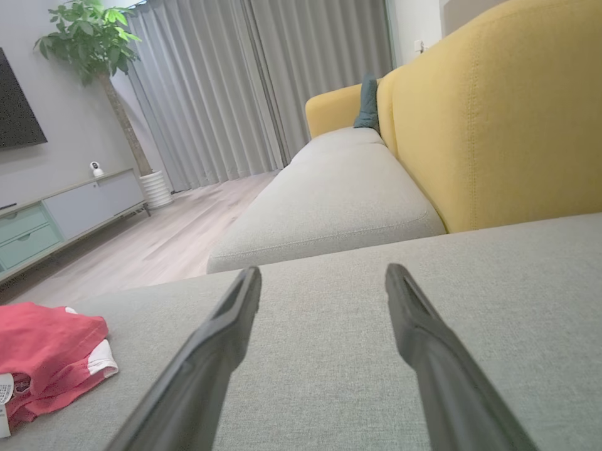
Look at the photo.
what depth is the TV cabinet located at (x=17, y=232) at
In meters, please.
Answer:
2.00 m
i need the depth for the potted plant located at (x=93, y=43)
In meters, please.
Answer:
2.95 m
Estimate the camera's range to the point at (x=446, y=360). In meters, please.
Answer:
0.07 m
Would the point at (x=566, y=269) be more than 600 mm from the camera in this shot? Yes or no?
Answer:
no
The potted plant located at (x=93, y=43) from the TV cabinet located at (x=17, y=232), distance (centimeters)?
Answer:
194 cm
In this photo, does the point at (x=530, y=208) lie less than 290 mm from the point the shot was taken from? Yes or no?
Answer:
no
